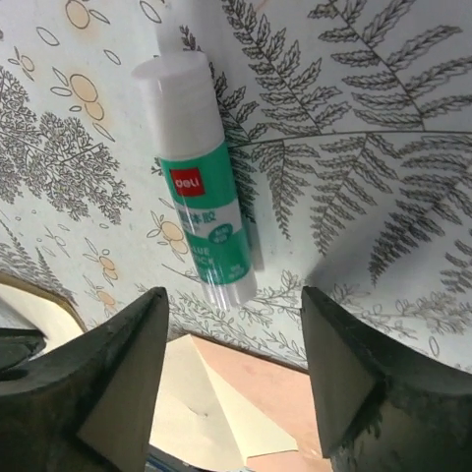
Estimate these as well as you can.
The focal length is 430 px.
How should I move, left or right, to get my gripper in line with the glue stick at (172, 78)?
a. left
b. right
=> a. left
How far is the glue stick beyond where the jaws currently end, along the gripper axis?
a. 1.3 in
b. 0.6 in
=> b. 0.6 in
